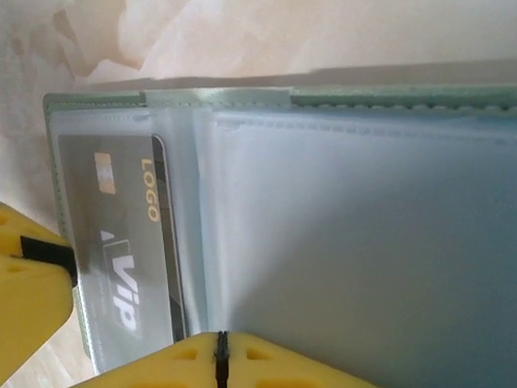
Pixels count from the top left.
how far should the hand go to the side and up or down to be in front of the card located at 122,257 Left by 30 mm, up by 4 mm
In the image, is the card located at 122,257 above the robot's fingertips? Yes
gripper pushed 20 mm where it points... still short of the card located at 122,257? Yes
